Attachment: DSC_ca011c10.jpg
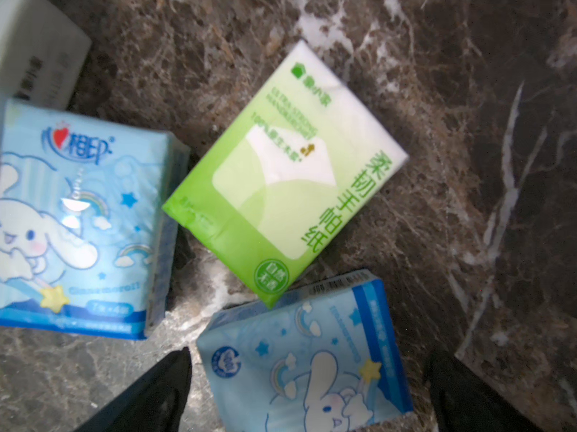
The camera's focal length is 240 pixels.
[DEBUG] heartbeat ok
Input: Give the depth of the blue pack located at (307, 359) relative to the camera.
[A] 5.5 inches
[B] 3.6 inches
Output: [B]
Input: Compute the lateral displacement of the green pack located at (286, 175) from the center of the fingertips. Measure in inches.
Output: 0.3 inches left
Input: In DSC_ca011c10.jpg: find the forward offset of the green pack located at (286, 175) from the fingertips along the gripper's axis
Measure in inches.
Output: 0.7 inches
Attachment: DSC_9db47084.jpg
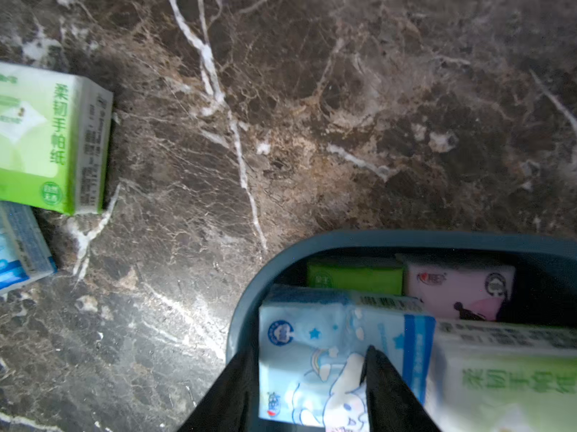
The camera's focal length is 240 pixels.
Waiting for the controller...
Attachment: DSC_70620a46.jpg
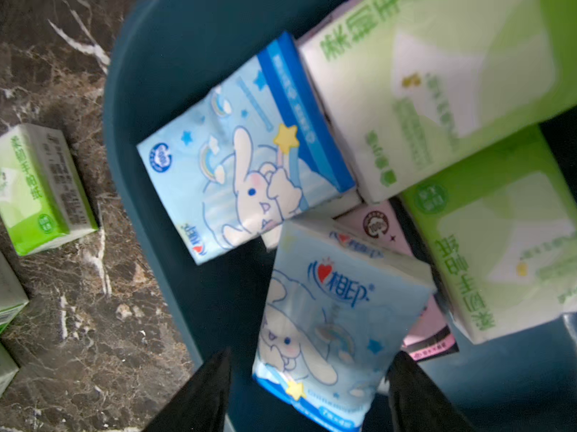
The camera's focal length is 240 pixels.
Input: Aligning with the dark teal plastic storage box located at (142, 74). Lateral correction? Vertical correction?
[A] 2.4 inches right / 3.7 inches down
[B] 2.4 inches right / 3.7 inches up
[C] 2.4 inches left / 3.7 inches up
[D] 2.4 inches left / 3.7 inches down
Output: [C]
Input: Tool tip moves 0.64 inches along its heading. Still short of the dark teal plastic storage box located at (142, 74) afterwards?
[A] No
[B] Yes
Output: [B]
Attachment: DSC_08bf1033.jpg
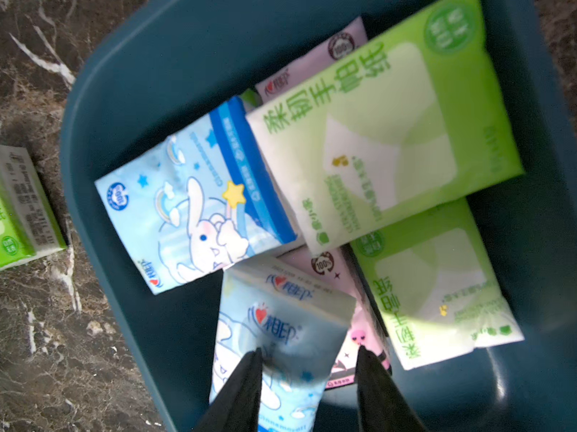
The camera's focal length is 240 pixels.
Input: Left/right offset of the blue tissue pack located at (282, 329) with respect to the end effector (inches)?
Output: 0.4 inches left
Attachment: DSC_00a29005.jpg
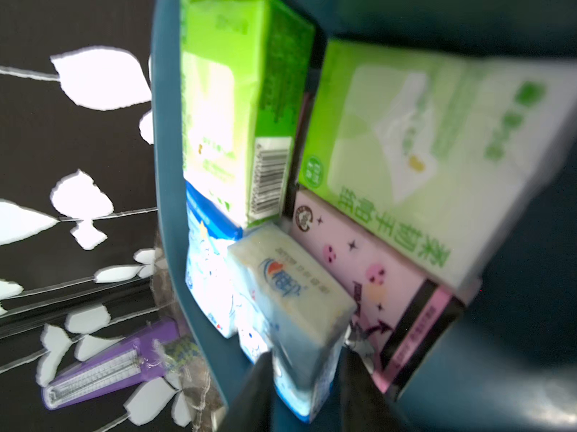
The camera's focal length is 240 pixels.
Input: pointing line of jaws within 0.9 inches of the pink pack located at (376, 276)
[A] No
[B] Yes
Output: [A]
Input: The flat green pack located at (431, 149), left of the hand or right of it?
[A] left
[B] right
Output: [B]
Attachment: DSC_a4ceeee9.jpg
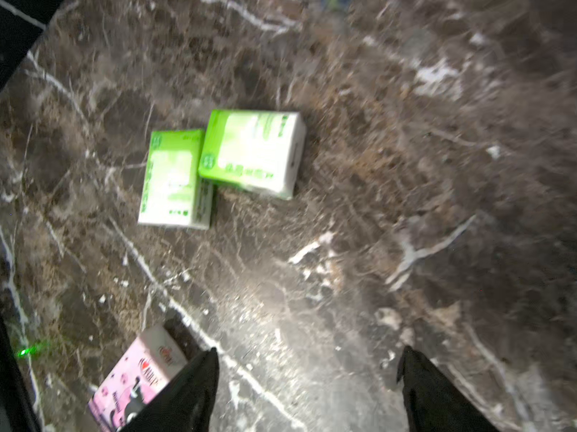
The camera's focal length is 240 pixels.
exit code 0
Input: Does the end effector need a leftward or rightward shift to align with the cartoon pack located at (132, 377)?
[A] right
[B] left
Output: [B]
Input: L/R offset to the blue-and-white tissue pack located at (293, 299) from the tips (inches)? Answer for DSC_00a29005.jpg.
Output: 0.2 inches left
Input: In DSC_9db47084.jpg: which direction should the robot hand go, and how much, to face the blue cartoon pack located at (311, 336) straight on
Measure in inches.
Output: 0.1 inches right / 0.2 inches up
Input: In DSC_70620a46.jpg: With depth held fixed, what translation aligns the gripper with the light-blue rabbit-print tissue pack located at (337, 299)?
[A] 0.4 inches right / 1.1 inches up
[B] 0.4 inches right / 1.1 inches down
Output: [A]
